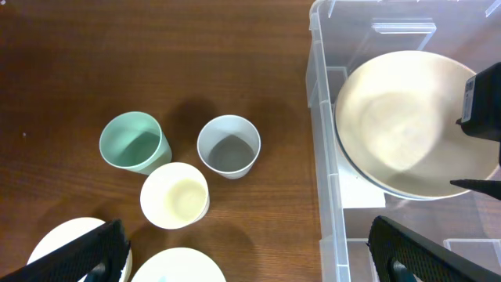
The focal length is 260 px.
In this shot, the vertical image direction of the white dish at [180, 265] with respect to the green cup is down.
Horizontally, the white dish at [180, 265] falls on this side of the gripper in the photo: left
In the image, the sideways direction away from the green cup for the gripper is right.
